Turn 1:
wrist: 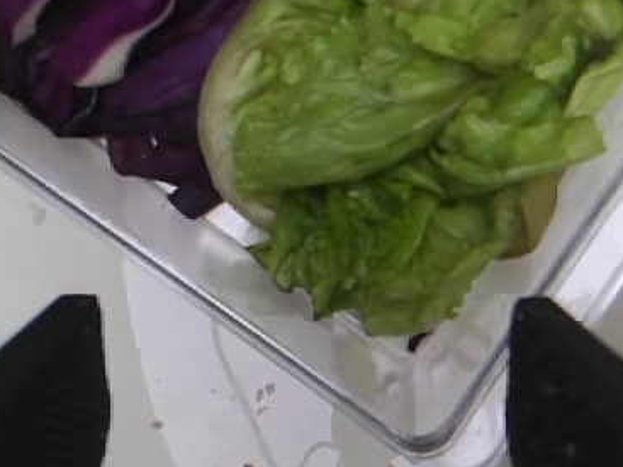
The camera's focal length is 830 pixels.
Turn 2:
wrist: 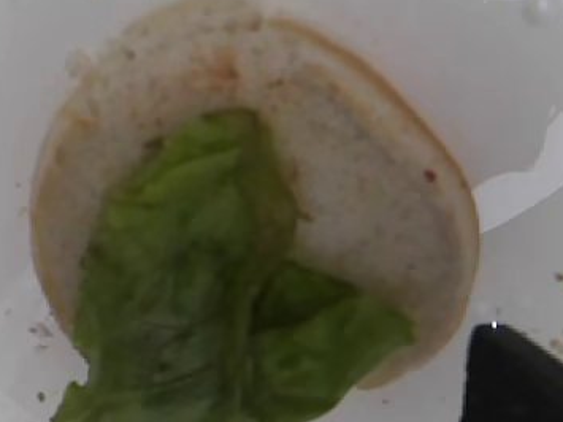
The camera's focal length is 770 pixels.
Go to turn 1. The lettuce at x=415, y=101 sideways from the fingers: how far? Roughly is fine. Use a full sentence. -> Measured sideways from the fingers, the position of the lettuce at x=415, y=101 is 3 cm right.
